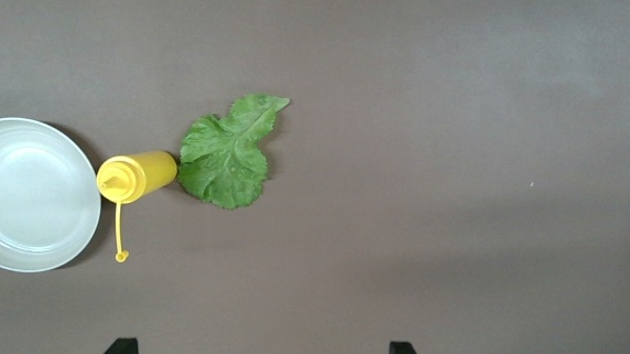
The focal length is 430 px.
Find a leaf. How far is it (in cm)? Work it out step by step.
Location: (223, 163)
Endpoints: (211, 202), (243, 97)
Size in the image = √((243 - 211)² + (202 - 97)²) = 110 px
Actual size ≈ 13.9 cm
Depth = focal length · actual size / size in the image = 430 · 13.9 / 110 = 54.3 cm
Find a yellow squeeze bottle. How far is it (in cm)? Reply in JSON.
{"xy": [132, 177], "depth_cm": 40.7}
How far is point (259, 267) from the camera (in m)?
0.58
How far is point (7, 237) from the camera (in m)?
0.56
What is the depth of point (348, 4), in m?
0.53
